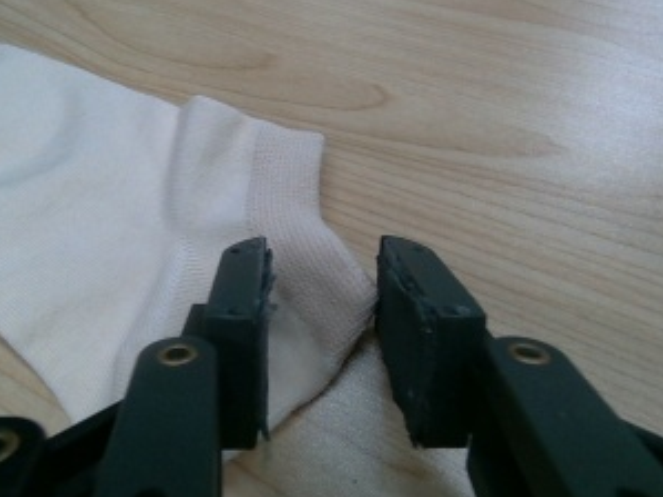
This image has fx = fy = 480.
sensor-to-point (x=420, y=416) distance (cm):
7.6
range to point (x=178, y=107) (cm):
14.0
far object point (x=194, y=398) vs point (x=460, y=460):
point (x=460, y=460)
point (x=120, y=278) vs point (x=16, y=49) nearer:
point (x=120, y=278)
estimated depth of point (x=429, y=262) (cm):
8.7
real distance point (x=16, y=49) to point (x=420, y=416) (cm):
18.1
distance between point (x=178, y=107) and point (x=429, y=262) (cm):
9.4
